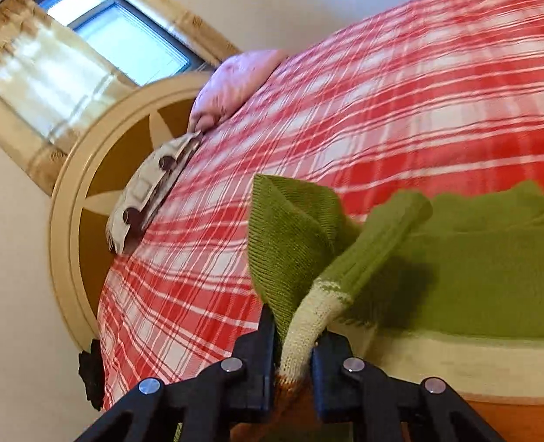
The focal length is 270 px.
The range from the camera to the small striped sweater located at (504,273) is 11.8 cm.
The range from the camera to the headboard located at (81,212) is 108.7 cm.
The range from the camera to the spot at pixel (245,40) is 171.8 cm.
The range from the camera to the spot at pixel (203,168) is 81.6 cm.
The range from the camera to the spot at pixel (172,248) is 60.4 cm.
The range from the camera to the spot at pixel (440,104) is 25.7 cm.
